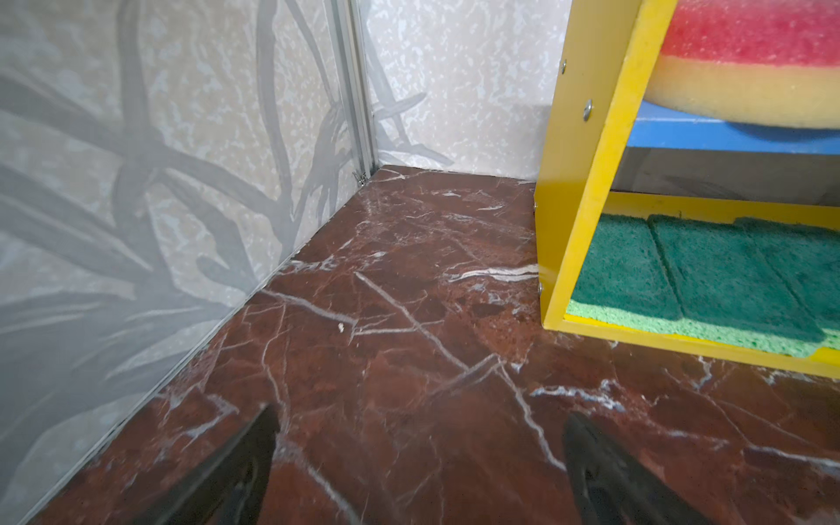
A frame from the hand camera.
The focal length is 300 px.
fingertips → the orange-topped foam sponge: 176 mm
the blue board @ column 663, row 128 left/right of gripper: right
required vertical fingertip shift to the blue board, wrist frame: up 78 mm
